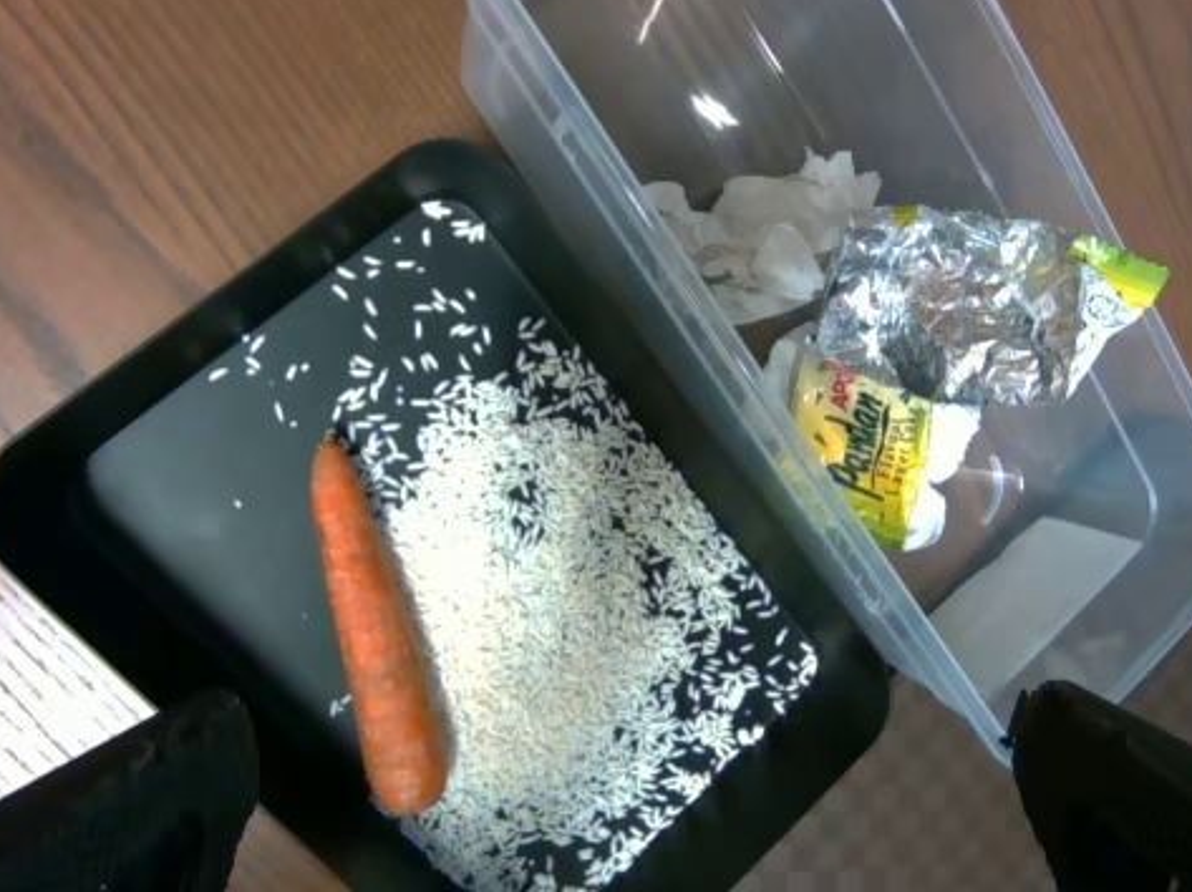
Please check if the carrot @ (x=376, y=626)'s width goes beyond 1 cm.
Yes.
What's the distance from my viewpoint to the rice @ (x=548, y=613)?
31.1 cm.
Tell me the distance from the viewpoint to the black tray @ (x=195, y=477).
27.3 cm.
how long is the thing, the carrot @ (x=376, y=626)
12.9 cm.
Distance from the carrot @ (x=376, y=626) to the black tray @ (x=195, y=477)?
7.9 cm.
